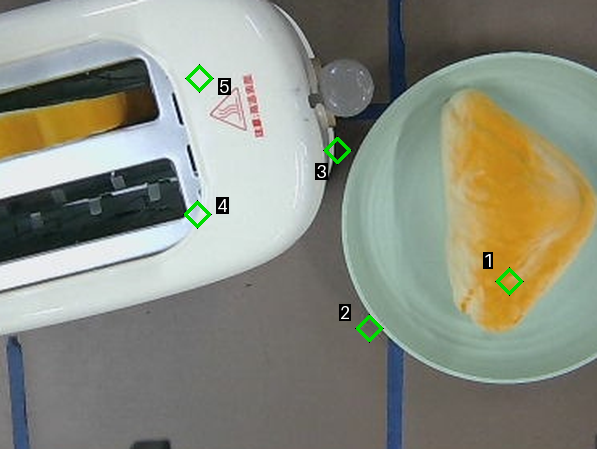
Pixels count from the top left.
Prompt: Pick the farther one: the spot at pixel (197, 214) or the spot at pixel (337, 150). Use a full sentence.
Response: Seen from the camera, of the spot at pixel (197, 214) and the spot at pixel (337, 150) the further one is the spot at pixel (337, 150).

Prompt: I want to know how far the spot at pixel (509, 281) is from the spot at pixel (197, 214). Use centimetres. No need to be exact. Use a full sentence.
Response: The segment joining the spot at pixel (509, 281) and the spot at pixel (197, 214) has a length of 20 centimeters.

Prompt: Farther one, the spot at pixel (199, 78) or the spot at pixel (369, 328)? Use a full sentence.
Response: Between the spot at pixel (199, 78) and the spot at pixel (369, 328), the more distant from the lens is the spot at pixel (369, 328).

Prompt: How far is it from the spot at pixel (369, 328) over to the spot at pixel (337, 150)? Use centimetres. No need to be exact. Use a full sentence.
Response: Taking depth into account, the spot at pixel (369, 328) and the spot at pixel (337, 150) are 11 centimeters apart.

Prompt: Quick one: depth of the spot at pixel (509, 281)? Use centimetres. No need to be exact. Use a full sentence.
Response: The spot at pixel (509, 281) lies at roughly 42 centimeters from the camera.

